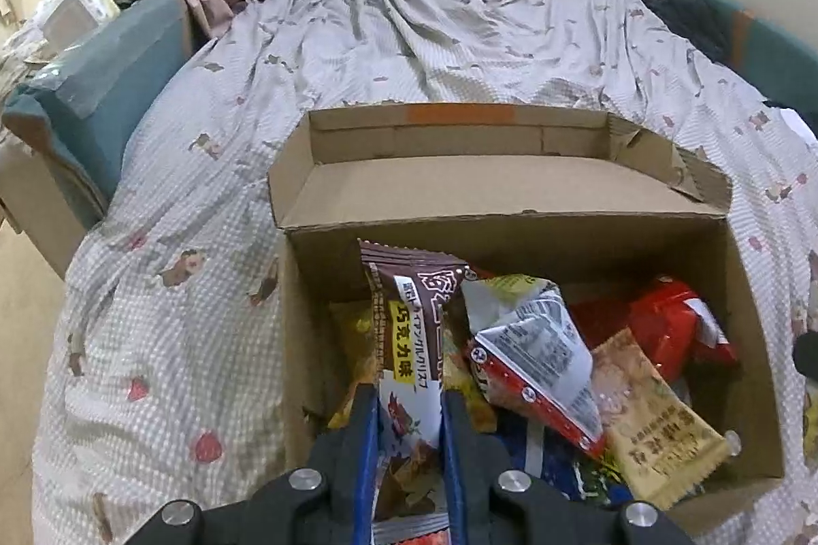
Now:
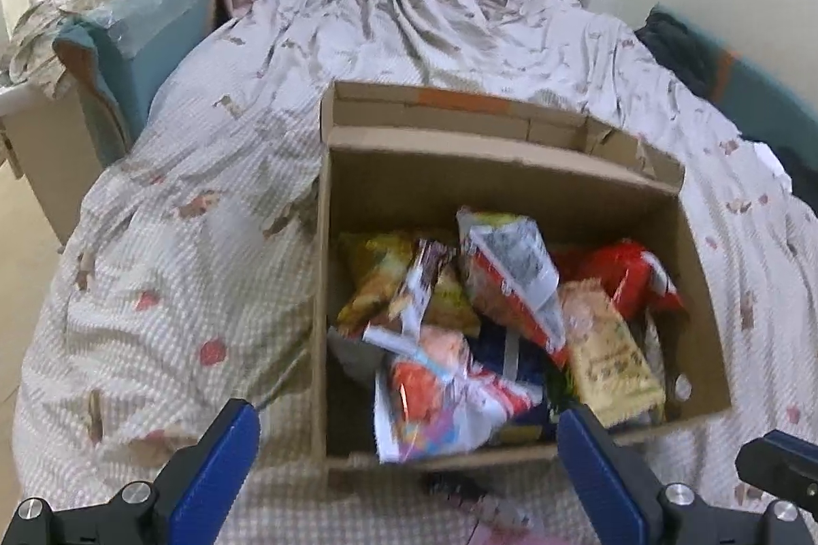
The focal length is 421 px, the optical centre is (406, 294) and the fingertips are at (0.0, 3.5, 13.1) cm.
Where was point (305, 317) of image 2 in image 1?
[293, 416]
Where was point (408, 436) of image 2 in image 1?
out of view
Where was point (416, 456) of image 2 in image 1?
out of view
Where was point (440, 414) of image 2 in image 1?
out of view
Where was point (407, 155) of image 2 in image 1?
[387, 224]
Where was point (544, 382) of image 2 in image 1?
[577, 470]
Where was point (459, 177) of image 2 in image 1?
[458, 236]
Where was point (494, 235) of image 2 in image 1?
[508, 331]
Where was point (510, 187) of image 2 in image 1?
[521, 235]
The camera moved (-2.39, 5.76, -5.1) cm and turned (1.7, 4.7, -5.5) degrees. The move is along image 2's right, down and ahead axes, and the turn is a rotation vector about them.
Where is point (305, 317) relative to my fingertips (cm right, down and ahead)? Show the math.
Same point in image 1: (293, 416)
Lens distortion: small
Corrected for the turn = (293, 416) rotated by (-1.7, -4.7, 5.5) degrees = (242, 420)
Shift in y = 420 - 317 = 103 px
Pixels from centre = 420 - 294 = 126 px
Depth = (focal length · move down - pixels from centre · move ahead) / shift = (421 · 5.76 - 126 · (-5.1)) / 103 = (2424.96 - (-642.6)) / 103 = 3067.56 / 103 = 29.8 cm
Right of the camera ≈ -7.3 cm
Down from the camera ≈ 1.7 cm
From the fingertips = (right, down, depth) - fingertips = (-7.3, 1.7, 29.8) - (0.0, 3.5, 13.1) = (-7.3, -1.8, 16.7) cm
Between the fingers? no
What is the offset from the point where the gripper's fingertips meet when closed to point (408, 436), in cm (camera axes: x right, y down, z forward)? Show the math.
Same point in image 1: out of view, so can't triangulate
Depth ≈ 18.7 cm
Right of the camera ≈ 0.1 cm
Down from the camera ≈ 6.6 cm
From the fingertips = (right, down, depth) - fingertips = (0.1, 6.6, 18.7) - (0.0, 3.5, 13.1) = (0.1, 3.1, 5.6) cm
Between the fingers? no
